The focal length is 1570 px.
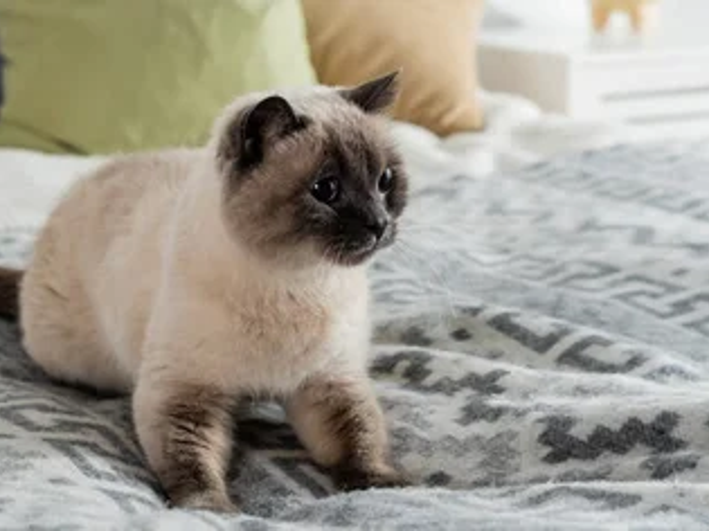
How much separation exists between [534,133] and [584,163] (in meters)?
0.29

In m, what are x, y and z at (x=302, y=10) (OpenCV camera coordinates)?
(-0.09, -0.45, 2.75)

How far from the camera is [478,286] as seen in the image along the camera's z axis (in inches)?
70.4

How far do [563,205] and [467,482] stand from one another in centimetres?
97

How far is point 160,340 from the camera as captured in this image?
1284 millimetres

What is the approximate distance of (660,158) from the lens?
237cm

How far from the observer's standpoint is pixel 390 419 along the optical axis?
1.35 m

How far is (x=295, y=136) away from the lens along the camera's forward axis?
1201mm

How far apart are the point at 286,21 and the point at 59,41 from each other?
0.37 m

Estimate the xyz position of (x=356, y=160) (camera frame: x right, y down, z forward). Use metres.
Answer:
(0.00, -0.08, 1.21)

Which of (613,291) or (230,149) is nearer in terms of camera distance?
(230,149)

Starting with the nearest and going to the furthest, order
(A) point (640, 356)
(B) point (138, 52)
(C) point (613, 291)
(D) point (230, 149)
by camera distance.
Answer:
(D) point (230, 149) → (A) point (640, 356) → (C) point (613, 291) → (B) point (138, 52)

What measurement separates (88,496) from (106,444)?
176 millimetres

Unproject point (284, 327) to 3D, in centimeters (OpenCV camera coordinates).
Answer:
(-6, 5, 127)

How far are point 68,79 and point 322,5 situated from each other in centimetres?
52

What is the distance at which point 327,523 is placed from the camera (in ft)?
3.57

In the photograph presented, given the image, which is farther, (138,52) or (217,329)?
(138,52)

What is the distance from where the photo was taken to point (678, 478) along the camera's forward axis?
113cm

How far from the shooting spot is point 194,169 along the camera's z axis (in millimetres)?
1354

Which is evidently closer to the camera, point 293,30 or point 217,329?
point 217,329

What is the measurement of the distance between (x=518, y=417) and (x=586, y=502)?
0.68 ft

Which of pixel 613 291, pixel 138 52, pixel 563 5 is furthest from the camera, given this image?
pixel 563 5

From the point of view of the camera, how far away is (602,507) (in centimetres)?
106
